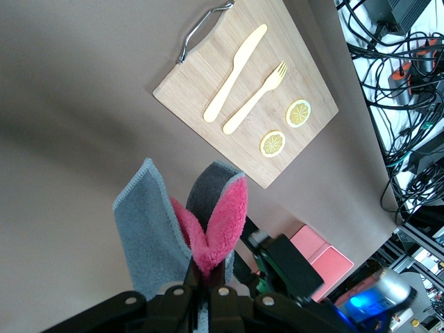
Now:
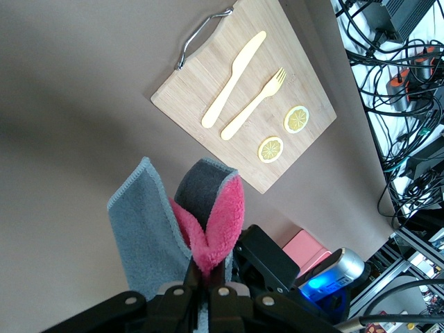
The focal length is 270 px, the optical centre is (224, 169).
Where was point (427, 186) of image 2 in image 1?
[430, 181]
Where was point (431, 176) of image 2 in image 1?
[435, 171]
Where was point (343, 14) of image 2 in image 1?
[344, 6]
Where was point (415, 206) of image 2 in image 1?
[418, 201]
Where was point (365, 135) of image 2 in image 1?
[368, 129]
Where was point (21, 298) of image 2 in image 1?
[27, 293]
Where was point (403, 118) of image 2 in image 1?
[405, 111]
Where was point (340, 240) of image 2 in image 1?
[343, 235]
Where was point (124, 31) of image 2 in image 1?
[126, 25]
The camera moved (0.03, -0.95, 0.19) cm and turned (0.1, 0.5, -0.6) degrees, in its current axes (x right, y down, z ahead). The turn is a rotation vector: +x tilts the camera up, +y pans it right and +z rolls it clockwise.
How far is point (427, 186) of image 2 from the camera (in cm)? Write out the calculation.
Match in image 1: (430, 181)
Lens distortion: small
Corrected for the turn = (430, 181) rotated by (-0.1, -0.5, 0.6) degrees = (426, 184)
Disparity in y = 184 − 186 = -2 px, too small to triangulate
Depth ≈ 98.1 cm
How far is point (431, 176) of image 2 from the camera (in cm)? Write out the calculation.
Match in image 1: (435, 171)
Lens distortion: small
Corrected for the turn = (435, 171) rotated by (-0.1, -0.5, 0.6) degrees = (431, 174)
Disparity in y = 174 − 176 = -2 px, too small to triangulate
Depth ≈ 96.3 cm
